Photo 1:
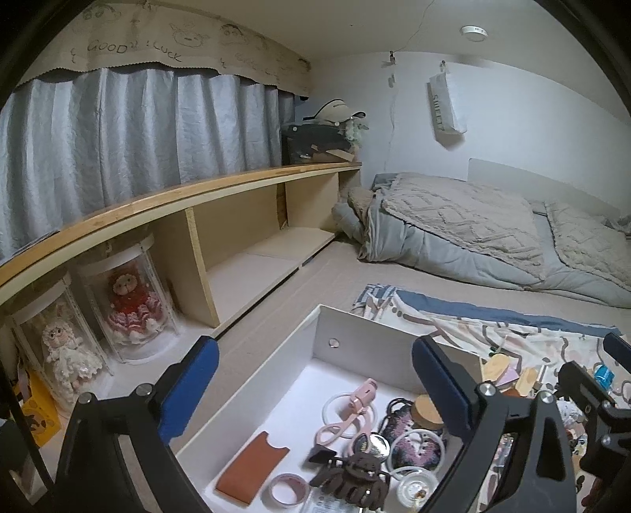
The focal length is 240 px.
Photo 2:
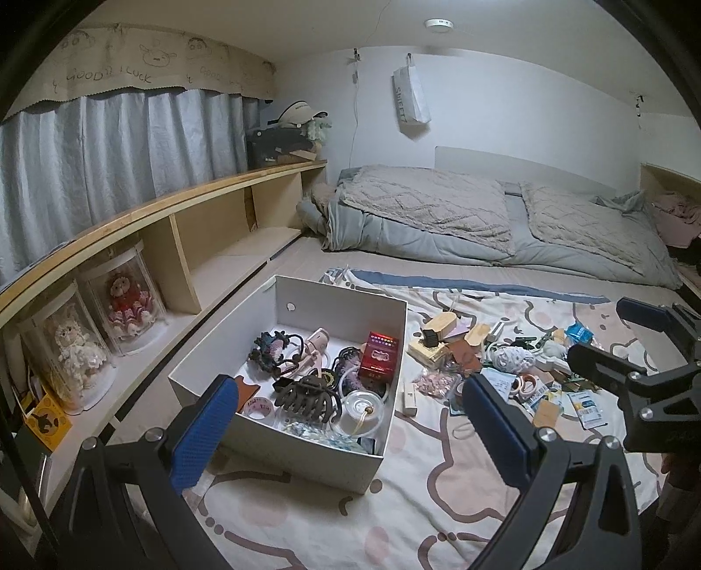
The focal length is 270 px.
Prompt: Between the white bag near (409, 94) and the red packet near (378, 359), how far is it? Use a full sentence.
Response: Taking depth into account, the red packet near (378, 359) and the white bag near (409, 94) are 45.4 inches apart.

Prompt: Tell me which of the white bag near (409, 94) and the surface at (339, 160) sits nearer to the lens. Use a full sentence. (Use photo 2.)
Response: Of the white bag near (409, 94) and the surface at (339, 160), the lower depth value goes to the white bag near (409, 94).

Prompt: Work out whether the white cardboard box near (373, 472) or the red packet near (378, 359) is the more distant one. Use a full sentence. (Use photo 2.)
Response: Between the white cardboard box near (373, 472) and the red packet near (378, 359), the object deeper in the scene is the red packet.

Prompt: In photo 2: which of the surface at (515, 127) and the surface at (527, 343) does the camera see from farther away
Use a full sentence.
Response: Of the surface at (515, 127) and the surface at (527, 343), the more remote from the camera is the surface at (515, 127).

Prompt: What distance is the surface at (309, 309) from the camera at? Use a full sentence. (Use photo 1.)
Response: The z-distance from the camera to the surface at (309, 309) is 22.5 inches.

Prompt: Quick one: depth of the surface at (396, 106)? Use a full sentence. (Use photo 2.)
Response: Judging by eye, the surface at (396, 106) is 41.4 inches from the camera.

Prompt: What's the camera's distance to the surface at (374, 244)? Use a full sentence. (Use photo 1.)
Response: From the lens, the surface at (374, 244) is about 30.4 inches away.

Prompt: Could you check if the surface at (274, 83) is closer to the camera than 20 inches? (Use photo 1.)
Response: No

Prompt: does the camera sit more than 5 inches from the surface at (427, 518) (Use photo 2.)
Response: Yes

